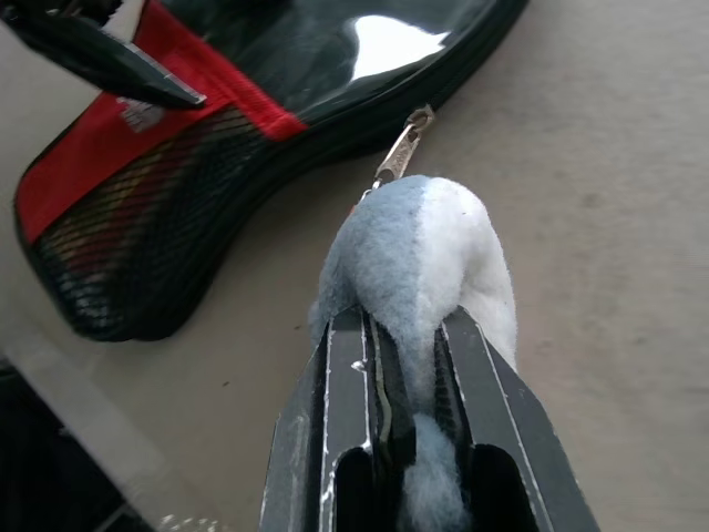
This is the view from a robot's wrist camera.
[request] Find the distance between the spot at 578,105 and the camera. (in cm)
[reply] Looks like 13.9 cm.
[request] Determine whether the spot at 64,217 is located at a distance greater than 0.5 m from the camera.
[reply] No.
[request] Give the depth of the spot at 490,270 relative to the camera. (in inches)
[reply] The depth is 3.7 in.
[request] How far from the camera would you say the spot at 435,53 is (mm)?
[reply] About 148 mm from the camera.
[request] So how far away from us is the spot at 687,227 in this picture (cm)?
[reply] Looks like 12.1 cm.
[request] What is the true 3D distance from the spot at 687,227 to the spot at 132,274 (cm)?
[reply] Around 18.8 cm.
